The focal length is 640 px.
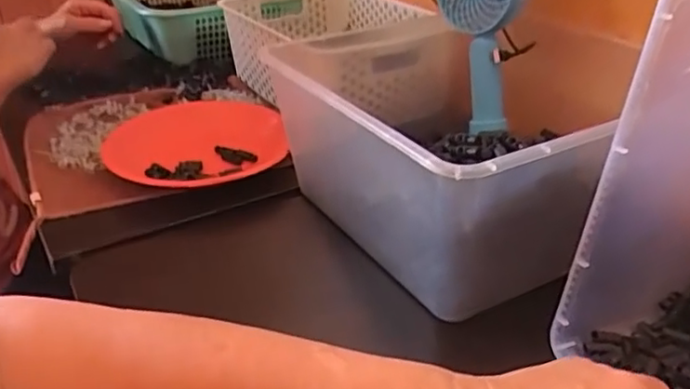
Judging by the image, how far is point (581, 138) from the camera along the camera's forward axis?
406 mm

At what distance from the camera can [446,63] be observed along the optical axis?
0.738 m

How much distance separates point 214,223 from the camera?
606 mm

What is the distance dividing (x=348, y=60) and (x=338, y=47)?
2.3cm

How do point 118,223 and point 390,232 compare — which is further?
point 118,223

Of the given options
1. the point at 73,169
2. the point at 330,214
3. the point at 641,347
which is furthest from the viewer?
the point at 73,169

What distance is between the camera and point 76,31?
0.927 meters

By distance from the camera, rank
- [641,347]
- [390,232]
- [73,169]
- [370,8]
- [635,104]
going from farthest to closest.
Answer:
1. [370,8]
2. [73,169]
3. [390,232]
4. [641,347]
5. [635,104]

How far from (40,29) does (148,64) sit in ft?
0.509

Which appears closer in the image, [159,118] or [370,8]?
[159,118]

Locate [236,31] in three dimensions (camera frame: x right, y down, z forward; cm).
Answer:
(-14.5, -21.8, 85.6)

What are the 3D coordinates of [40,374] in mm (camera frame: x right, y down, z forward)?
(-133, 79, 280)

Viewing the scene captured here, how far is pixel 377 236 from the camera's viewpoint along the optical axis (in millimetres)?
509

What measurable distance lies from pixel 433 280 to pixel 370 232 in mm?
85

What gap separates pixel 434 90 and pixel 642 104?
0.397 metres

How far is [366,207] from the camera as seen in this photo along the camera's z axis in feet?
1.666

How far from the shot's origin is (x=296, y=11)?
96.5 centimetres

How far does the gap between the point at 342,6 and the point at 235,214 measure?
1.527ft

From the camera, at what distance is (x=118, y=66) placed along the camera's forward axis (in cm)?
102.5

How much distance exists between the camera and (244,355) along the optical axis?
30.1 cm

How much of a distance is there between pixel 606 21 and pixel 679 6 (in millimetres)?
293

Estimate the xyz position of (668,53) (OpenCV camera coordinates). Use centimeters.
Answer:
(17.9, -7.8, 35.5)
